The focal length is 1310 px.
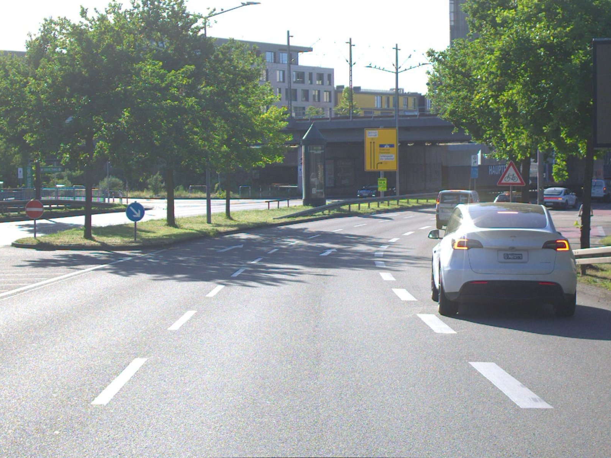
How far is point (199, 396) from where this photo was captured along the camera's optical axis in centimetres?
1070

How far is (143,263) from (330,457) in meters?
24.9

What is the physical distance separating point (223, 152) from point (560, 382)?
51.0 meters

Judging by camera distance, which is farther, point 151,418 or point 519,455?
point 151,418

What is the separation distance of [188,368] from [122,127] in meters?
29.7

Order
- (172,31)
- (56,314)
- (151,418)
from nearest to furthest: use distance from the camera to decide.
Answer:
(151,418) → (56,314) → (172,31)

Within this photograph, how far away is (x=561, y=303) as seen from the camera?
1720 cm

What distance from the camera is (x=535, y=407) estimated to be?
10337mm

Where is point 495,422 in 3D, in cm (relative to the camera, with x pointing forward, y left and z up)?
(944, -137, -139)

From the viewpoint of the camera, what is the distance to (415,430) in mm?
9295

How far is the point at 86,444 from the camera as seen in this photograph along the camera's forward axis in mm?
8444

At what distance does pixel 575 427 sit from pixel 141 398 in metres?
3.43

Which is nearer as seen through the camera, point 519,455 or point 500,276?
point 519,455

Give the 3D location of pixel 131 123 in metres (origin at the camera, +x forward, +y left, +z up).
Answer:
(42.16, 5.62, 3.38)

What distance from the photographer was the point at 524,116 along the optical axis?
32278 millimetres

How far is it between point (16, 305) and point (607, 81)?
1239 cm

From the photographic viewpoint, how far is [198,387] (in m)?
11.2

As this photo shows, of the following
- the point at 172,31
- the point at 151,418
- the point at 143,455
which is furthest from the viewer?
the point at 172,31

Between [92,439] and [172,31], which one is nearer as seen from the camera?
[92,439]

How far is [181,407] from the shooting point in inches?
398

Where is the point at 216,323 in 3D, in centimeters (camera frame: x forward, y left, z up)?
(1742, 119, -124)

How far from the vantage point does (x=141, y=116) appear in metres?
39.8

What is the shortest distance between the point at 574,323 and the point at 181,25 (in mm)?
37463
